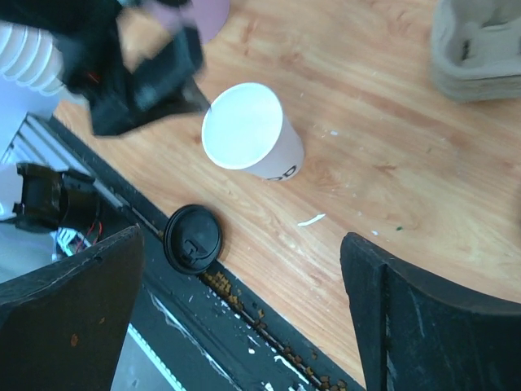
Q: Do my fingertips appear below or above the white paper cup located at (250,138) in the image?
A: In the image, the fingertips are below the white paper cup located at (250,138).
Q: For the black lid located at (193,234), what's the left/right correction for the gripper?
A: I need to move sideways to line up with the black lid located at (193,234), and the move is 7.9 centimeters left.
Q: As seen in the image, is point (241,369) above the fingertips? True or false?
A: False.
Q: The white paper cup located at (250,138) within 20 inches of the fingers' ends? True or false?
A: true
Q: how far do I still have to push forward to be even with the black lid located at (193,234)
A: The forward distance from the fingertips along the gripper's pointing direction to the black lid located at (193,234) is 18.0 centimeters.
